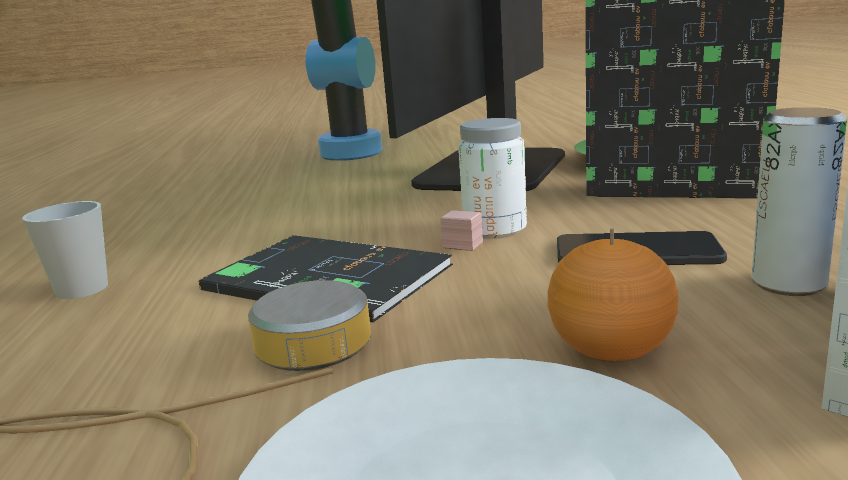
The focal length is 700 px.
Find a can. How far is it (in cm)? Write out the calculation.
Location: (309, 325)
Edge pixels: (251, 335), (368, 315)
Apparent span = √((368 - 251)² + (335 - 315)²) = 119 px
Real span ≈ 8.1 cm
Distance = focal length · real span / apparent span = 700 · 8.1 / 119 = 47.6 cm
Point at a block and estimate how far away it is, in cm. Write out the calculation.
Location: (461, 230)
Edge pixels: (441, 230), (481, 230)
Apparent span = 481 - 441 = 40 px
Real span ≈ 3.9 cm
Distance = focal length · real span / apparent span = 700 · 3.9 / 40 = 68.2 cm
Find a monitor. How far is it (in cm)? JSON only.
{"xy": [459, 70], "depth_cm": 83.0}
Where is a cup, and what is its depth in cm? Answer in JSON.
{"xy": [70, 247], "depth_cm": 62.1}
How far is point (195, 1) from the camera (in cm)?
348.4
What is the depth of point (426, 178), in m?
0.93
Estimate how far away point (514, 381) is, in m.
0.42
